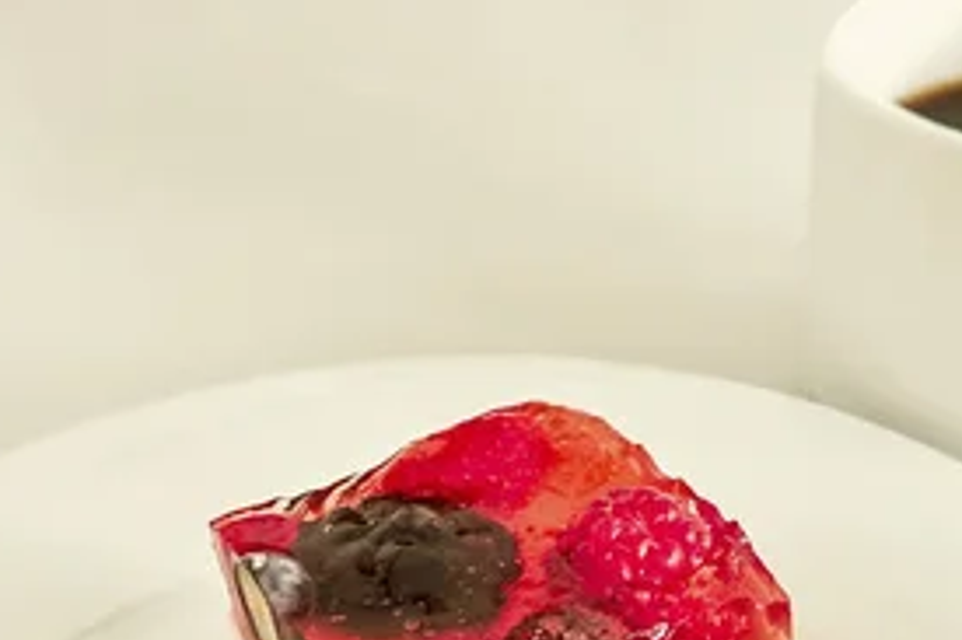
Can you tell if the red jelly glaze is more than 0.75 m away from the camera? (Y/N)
N.
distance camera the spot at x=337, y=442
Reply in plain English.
Estimated at 0.380 m.
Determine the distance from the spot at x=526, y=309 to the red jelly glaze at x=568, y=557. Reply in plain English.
Estimated: 0.114 m.
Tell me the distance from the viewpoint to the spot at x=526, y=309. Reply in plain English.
Approximately 0.430 m.
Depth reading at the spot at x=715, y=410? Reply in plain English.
0.380 m, roughly.
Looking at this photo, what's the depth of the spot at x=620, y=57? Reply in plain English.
That's 0.487 m.
